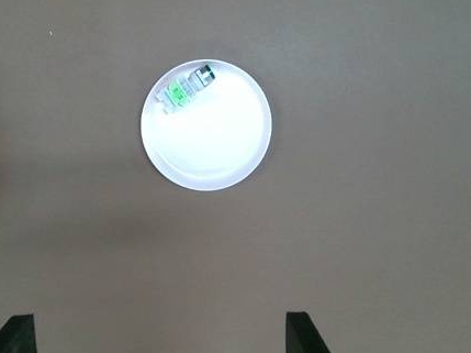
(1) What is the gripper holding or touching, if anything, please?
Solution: Nothing that can be seen
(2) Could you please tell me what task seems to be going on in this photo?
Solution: Possibly moving a small component
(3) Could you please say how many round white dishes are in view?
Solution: One
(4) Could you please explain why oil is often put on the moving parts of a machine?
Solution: Oil reduces friction and wear between the moving parts.
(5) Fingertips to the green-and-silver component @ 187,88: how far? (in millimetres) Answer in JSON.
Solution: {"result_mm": 449}
